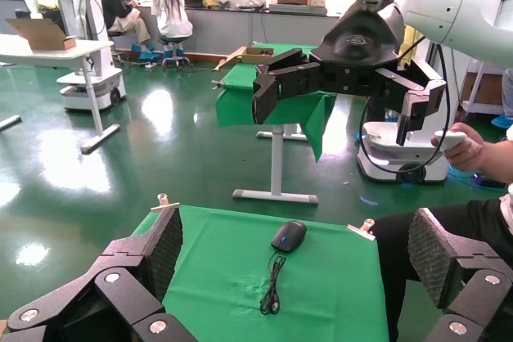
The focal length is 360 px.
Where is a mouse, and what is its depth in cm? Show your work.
Location: (289, 237)
Edges: (278, 229), (300, 243)
Span in pixels = sqrt((300 - 278)^2 + (243 - 229)^2) = 26 px
Real span ≈ 6.1 cm
Distance = focal length * real span / span in pixels = 360 * 6.1 / 26 = 84.5 cm
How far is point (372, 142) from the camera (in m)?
2.366
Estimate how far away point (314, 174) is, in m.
2.632
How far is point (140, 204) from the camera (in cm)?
233.0
